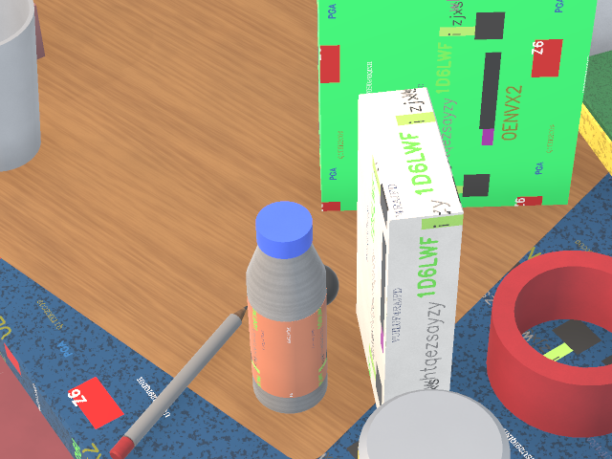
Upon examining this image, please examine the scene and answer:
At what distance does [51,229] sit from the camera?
1033 millimetres

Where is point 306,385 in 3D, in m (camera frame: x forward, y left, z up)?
(0.913, 0.000, -0.089)

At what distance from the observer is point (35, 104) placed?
105.3 cm

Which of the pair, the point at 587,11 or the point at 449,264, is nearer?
the point at 449,264

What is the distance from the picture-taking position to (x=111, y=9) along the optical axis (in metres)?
1.189

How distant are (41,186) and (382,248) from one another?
1.061ft

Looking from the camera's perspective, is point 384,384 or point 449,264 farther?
point 384,384

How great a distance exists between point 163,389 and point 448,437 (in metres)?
0.216

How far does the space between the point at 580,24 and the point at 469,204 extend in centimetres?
15.8

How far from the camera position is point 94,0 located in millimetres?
1196

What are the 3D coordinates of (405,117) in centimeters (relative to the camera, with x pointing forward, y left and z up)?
(83.6, -5.2, 5.9)

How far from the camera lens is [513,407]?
0.922m

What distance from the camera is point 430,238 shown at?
800 millimetres

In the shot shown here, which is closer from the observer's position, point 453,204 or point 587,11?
point 453,204

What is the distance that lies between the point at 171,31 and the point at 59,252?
0.228 metres

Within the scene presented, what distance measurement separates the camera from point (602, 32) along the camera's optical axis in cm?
111.0

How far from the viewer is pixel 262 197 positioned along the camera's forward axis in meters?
1.050
